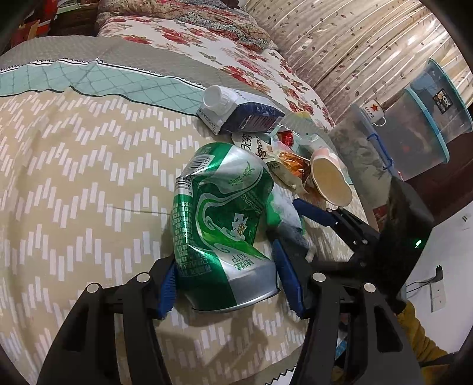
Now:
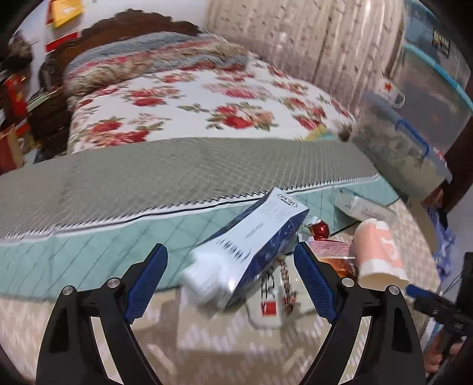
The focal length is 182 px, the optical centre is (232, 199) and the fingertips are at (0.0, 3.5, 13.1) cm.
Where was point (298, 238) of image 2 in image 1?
[270, 139]
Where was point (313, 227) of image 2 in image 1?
[281, 134]
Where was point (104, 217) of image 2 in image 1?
[142, 69]
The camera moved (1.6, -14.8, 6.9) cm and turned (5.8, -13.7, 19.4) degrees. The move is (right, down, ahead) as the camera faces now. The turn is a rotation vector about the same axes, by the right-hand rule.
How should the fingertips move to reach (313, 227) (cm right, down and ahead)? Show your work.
Same point in image 1: (281, 134)
Lens distortion: too large to triangulate
Estimated depth: about 19.8 cm
Right of the camera: about 9.6 cm
Down from the camera: about 3.3 cm
Offset = (right, down, depth) - fingertips = (9.6, 3.3, 19.8) - (0.0, 3.5, 13.1) = (9.6, -0.2, 6.7) cm
Is that point where the fingertips would close? no
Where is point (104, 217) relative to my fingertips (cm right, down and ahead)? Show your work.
Same point in image 1: (142, 69)
Lens distortion: too large to triangulate
Estimated depth: about 17.8 cm
Right of the camera: about -15.2 cm
Down from the camera: about 2.1 cm
Offset = (right, down, depth) - fingertips = (-15.2, 2.1, 17.8) - (0.0, 3.5, 13.1) = (-15.2, -1.4, 4.7) cm
Is that point where the fingertips would close? no
